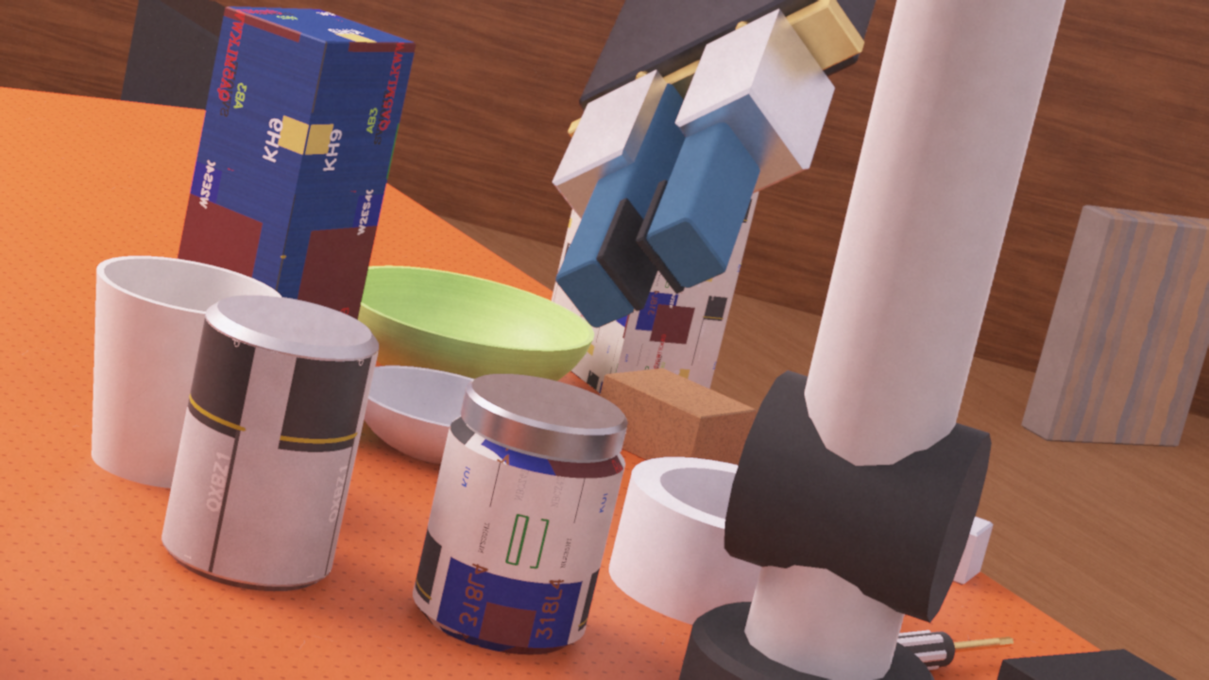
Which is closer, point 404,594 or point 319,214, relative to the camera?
point 404,594

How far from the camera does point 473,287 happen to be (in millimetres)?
1505

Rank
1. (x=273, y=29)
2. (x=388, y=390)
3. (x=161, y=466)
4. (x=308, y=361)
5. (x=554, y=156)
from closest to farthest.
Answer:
1. (x=308, y=361)
2. (x=161, y=466)
3. (x=273, y=29)
4. (x=388, y=390)
5. (x=554, y=156)

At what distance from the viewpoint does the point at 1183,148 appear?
458.9cm

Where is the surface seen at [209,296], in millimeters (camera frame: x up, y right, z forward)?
(21, -188, 1220)

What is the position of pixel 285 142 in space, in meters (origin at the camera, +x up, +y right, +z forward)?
(0.097, -0.156, 1.254)

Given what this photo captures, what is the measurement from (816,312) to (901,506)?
3.774 metres

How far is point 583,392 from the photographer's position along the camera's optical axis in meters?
1.106

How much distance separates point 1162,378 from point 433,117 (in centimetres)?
143.0

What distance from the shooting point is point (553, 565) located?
3.491 ft

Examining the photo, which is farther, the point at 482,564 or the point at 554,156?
the point at 554,156

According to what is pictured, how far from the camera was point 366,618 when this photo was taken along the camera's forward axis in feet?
3.541

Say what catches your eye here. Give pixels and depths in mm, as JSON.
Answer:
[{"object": "jar", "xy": [521, 514], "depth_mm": 1055}, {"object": "can", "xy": [269, 442], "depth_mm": 1059}]

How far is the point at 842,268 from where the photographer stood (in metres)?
1.005

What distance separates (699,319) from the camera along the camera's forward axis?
4.883ft

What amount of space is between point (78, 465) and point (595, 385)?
15.58 inches

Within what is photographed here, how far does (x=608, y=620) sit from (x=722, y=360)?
10.346ft

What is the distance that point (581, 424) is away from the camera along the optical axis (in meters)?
1.059
